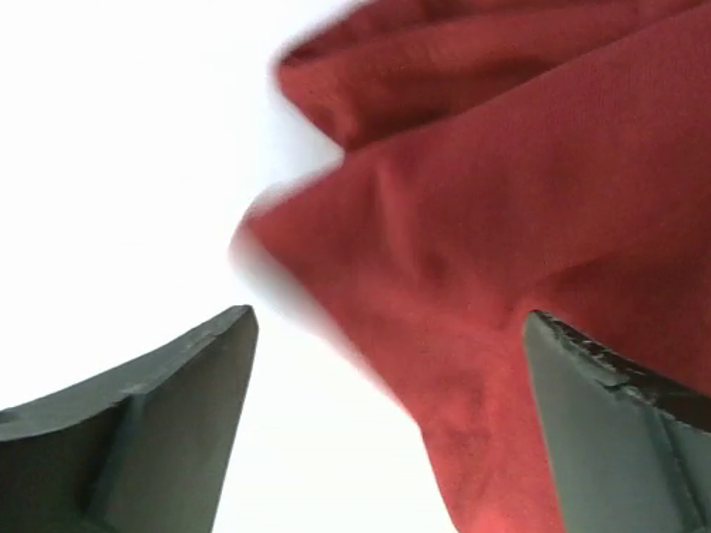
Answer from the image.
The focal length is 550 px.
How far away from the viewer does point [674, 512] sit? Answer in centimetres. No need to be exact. Its depth is about 7 centimetres.
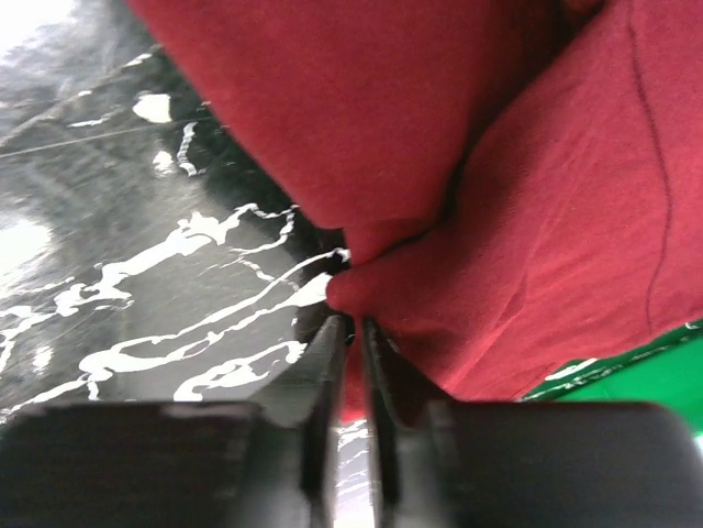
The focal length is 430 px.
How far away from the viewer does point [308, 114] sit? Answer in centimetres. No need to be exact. Its depth is about 8 centimetres.
